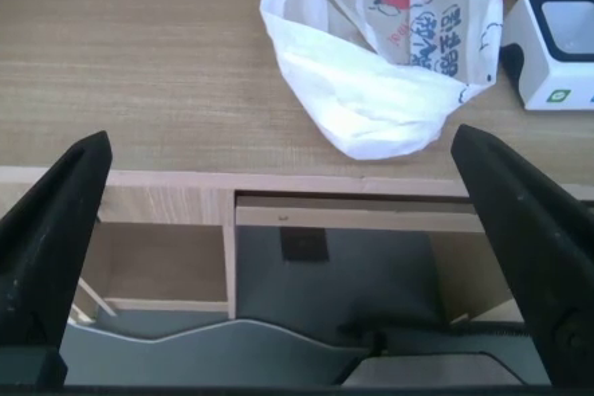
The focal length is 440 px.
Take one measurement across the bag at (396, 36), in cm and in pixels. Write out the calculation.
Physical span ~ 21.0 cm
Endpoints: (271, 36), (499, 36)
Span in pixels = 499 - 271 = 228 px
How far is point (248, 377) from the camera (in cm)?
95.7
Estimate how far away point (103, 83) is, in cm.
45.3
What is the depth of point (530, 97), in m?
0.44
